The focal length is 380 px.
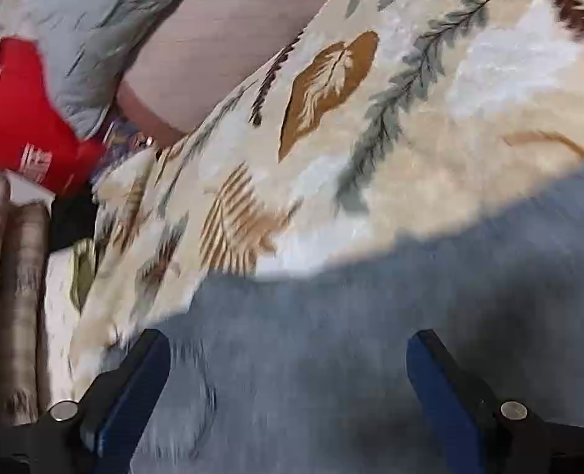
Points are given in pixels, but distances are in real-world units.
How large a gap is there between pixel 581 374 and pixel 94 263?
812 millimetres

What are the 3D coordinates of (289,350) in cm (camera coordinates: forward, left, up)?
(26.1, 0.2, -8.0)

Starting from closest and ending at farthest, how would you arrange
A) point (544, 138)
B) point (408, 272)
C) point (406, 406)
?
1. point (544, 138)
2. point (406, 406)
3. point (408, 272)

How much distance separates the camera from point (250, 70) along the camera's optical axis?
0.58 metres

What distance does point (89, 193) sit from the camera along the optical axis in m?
0.84

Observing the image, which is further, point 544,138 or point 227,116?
point 227,116

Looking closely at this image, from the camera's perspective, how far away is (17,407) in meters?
0.51

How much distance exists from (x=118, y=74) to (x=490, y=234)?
0.69 m

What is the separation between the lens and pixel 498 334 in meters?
0.16

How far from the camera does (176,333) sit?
1.119ft

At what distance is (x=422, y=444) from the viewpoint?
16.2 centimetres

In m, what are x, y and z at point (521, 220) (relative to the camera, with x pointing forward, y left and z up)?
(0.160, -0.110, 0.007)

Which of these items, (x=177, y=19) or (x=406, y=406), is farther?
(x=177, y=19)

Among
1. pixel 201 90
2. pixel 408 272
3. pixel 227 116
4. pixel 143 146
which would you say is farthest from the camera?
pixel 143 146

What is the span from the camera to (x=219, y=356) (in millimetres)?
302

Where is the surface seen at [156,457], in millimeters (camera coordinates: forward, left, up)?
(281, 118, -195)

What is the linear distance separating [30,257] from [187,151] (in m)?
0.46

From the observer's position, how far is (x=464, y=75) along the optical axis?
0.22 metres

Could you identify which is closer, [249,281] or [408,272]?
[408,272]

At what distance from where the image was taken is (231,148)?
1.544ft

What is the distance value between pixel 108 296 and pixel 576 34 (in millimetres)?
649

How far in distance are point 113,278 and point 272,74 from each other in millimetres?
402

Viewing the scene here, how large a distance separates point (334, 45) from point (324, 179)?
191 millimetres
